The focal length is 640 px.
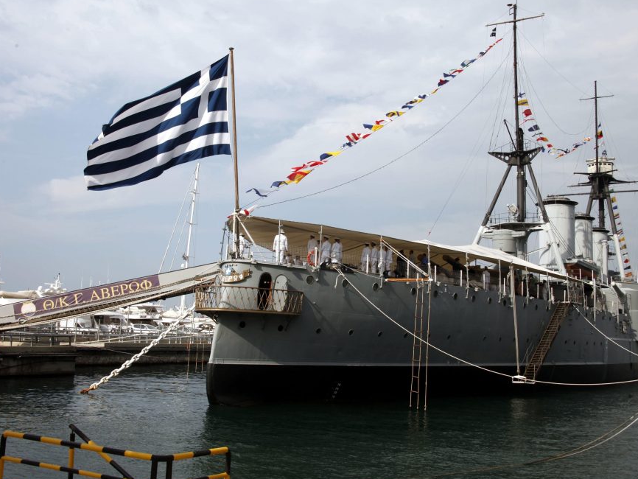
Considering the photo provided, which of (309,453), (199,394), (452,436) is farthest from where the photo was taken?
(199,394)

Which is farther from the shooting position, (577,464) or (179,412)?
(179,412)

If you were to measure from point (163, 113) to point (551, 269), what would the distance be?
24414 millimetres

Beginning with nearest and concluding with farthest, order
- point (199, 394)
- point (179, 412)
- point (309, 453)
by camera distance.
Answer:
point (309, 453) → point (179, 412) → point (199, 394)

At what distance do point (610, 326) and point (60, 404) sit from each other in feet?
89.2

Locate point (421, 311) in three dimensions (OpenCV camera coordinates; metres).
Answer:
(3.46, 2.44, 21.78)

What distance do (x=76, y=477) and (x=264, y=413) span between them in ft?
22.7

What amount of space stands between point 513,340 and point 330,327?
9.60m

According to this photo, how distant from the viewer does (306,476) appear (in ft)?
40.3

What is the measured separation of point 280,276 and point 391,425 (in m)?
5.37

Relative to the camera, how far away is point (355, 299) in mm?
20249

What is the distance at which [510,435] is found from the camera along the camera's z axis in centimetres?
1729

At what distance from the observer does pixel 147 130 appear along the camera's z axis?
17.1 m

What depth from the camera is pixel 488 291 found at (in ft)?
78.9

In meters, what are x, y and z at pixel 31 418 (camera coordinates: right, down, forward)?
(-7.92, 4.93, 17.57)

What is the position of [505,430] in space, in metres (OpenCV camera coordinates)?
(5.22, 5.34, 17.97)

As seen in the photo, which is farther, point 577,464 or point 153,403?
point 153,403

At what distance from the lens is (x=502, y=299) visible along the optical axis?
25.0 meters

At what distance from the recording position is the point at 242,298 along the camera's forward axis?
19.0 metres

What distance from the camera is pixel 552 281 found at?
30.4 m

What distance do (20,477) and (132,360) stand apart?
384 inches

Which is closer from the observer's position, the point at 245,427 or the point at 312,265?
the point at 245,427

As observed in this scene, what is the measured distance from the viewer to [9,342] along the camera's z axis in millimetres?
30972
